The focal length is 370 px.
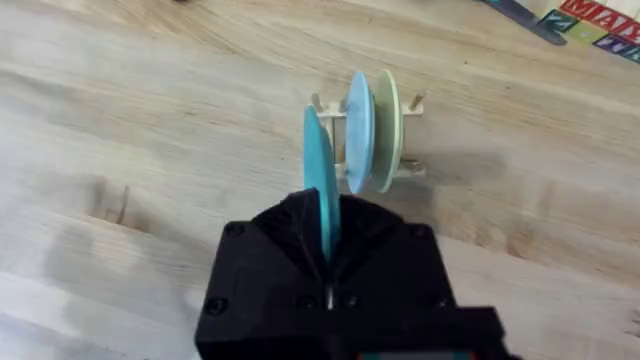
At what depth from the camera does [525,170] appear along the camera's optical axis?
0.399 meters

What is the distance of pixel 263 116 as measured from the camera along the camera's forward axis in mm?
419

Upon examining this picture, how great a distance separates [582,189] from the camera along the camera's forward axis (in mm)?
394

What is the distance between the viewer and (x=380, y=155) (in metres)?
0.328

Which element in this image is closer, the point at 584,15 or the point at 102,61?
the point at 584,15

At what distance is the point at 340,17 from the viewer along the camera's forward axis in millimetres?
421

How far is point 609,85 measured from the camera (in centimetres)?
39.9

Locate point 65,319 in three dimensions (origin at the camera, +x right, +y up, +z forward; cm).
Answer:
(-29.7, -16.7, 41.9)

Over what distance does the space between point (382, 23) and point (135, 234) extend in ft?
1.222

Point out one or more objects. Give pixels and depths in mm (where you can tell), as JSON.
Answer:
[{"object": "upright teal plate", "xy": [320, 190]}, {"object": "rack", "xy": [330, 110], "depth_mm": 398}, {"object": "slotted blue plate", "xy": [359, 130], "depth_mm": 325}]

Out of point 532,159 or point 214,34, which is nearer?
point 532,159

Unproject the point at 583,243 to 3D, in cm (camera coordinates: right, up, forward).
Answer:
(27.7, -7.4, 39.0)

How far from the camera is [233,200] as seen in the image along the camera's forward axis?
416 mm

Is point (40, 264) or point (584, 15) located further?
point (40, 264)

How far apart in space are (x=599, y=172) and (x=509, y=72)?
14.5 cm

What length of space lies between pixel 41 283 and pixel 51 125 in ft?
0.608

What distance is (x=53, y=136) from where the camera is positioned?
433mm

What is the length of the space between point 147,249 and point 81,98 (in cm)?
19.7
